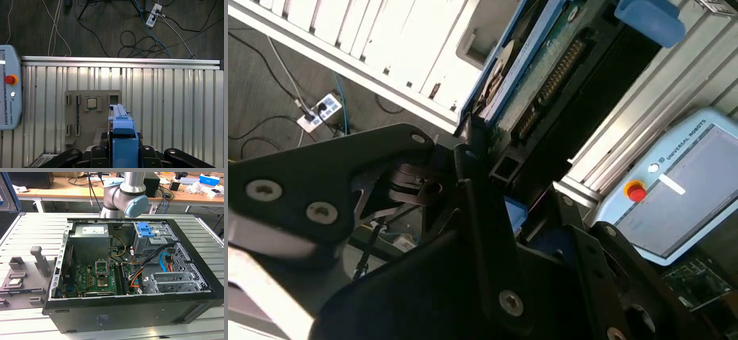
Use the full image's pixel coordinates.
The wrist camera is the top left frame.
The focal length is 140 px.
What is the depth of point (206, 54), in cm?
139.3
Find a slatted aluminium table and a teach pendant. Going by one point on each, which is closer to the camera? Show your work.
Slatted aluminium table: at (175, 105), depth ≈ 52.6 cm
Teach pendant: at (8, 95), depth ≈ 47.8 cm
Compare the depths: 47.8 < 52.6
Closer: teach pendant
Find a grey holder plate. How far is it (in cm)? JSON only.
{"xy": [80, 119], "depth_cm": 50.9}
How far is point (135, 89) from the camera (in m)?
0.53
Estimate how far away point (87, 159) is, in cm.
10.6
